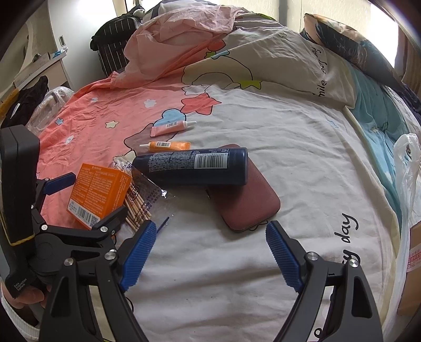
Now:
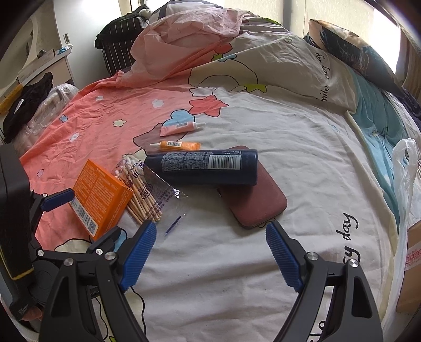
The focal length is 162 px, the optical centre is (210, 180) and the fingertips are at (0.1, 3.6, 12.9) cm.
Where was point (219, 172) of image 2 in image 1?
[206, 172]
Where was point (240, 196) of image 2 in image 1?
[230, 197]
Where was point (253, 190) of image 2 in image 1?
[243, 190]
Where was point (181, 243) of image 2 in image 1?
[169, 246]
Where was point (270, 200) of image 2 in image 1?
[261, 201]
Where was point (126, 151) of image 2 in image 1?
[116, 153]
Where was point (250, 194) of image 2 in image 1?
[240, 195]
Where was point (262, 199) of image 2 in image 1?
[253, 200]
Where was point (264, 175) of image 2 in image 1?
[255, 174]
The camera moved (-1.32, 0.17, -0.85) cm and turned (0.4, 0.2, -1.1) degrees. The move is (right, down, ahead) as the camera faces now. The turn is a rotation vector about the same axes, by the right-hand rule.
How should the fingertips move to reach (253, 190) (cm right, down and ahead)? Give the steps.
Same point in image 1: (243, 190)
Lens distortion: small
With the camera's turn undone = (243, 190) rotated by (-0.4, -0.2, 1.1) degrees = (242, 192)
Disparity in x = 242 - 253 = -11 px
Pixels from centre = 242 - 210 = 32 px
Depth = (focal length · move right - pixels from centre · move ahead) / disparity = (162 · (-1.32) - 32 · (-0.85)) / (-11) = (-213.84 - (-27.2)) / (-11) = -186.64 / (-11) = 17.0 cm
Right of the camera = (x - centre x) · depth / focal length = (253 - 210) · 17.0 / 162 = 4.5 cm
Down from the camera = (y - centre y) · depth / focal length = (190 - 180) · 17.0 / 162 = 1.0 cm
From the fingertips = (right, down, depth) - fingertips = (4.5, 1.0, 17.0) - (0.1, 3.6, 12.9) = (4.4, -2.6, 4.1) cm
Between the fingers? no
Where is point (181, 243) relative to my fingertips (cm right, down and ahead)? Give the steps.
Same point in image 1: (169, 246)
Lens distortion: too large to triangulate
Depth by eye ≈ 15.4 cm
Right of the camera ≈ -3.0 cm
Down from the camera ≈ 6.4 cm
From the fingertips = (right, down, depth) - fingertips = (-3.0, 6.4, 15.4) - (0.1, 3.6, 12.9) = (-3.1, 2.8, 2.5) cm
Between the fingers? no
